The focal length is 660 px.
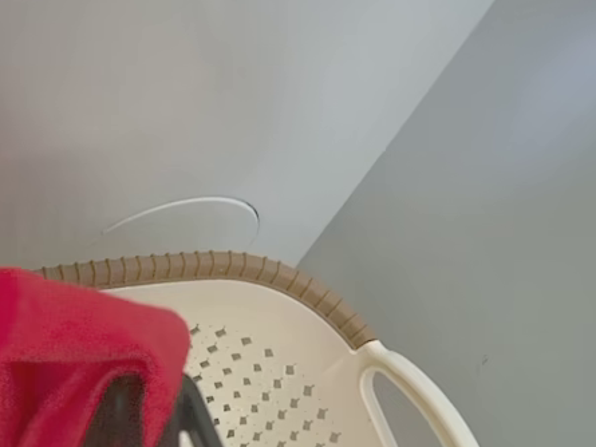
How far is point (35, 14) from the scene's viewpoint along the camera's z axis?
165mm

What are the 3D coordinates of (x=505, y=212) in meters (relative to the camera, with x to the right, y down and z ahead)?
(0.157, -0.007, 0.549)

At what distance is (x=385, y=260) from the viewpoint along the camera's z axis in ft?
1.558

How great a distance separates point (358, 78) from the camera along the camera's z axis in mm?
266

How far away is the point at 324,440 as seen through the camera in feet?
0.930

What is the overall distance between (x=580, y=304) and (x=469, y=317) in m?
0.101

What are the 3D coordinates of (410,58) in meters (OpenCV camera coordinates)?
(0.042, -0.063, 0.273)

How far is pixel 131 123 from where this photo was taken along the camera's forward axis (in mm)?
224

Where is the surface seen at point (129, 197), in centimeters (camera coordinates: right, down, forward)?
(-6.9, -1.1, 26.3)

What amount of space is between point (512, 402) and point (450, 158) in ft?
0.659

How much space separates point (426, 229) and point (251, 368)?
0.246 metres

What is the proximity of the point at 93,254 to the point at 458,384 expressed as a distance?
0.866ft

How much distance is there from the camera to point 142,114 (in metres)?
0.221

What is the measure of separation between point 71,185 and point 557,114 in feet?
1.724

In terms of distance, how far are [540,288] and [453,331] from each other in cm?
9.1

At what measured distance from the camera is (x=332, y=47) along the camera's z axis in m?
0.241

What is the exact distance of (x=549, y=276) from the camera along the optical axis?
0.528 metres

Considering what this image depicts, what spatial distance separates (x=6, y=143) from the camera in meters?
0.201
